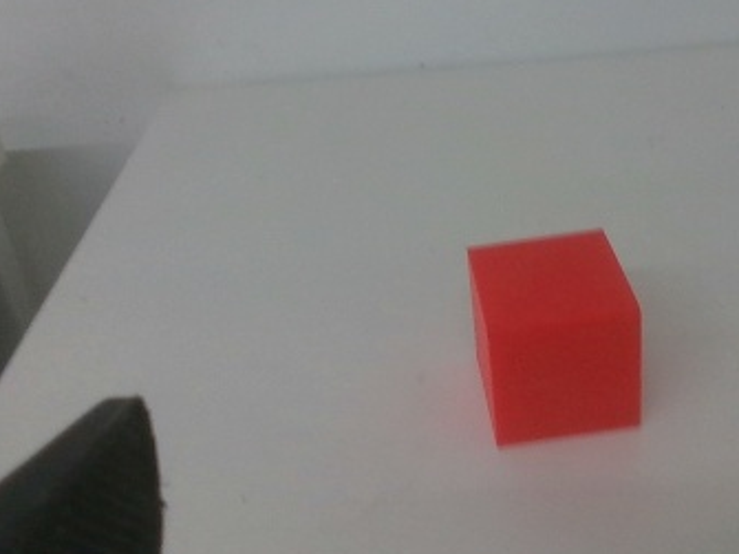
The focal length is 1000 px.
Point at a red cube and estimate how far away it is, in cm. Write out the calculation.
Location: (554, 336)
Endpoints: (545, 236), (573, 435)
Size in pixels = √((573 − 545)² + (435 − 236)²) = 201 px
Real size ≈ 7.1 cm
Depth = focal length × real size / size in pixels = 1000 × 7.1 / 201 = 35.3 cm
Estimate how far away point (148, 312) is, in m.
0.446
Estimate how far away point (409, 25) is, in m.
0.635
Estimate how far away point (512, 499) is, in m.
0.326
